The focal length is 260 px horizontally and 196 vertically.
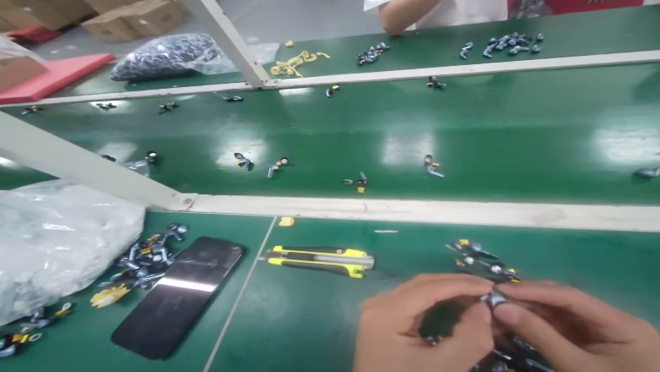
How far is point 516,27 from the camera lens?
75.2 cm

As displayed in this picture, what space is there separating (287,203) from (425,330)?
29.1cm

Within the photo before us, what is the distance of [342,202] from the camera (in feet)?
1.306

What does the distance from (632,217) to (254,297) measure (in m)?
0.473

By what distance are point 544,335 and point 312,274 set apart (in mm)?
242

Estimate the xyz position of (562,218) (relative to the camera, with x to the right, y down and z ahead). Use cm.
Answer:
(28.6, 5.4, 28.0)

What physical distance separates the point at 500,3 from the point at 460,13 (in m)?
0.135

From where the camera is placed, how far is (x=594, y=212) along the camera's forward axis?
271 mm

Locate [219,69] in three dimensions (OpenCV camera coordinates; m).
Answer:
(-0.324, -0.464, 0.831)

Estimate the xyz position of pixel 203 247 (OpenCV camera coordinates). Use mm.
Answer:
(-172, 113, 417)

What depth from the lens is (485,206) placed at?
1.051ft

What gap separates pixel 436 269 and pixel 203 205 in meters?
0.387

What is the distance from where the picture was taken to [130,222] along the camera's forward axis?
487 mm

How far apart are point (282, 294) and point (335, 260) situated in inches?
3.24

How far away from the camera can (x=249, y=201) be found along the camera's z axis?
0.462m

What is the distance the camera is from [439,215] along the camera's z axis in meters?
0.335

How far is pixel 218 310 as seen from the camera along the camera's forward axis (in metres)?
0.358

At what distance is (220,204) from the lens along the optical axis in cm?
47.3
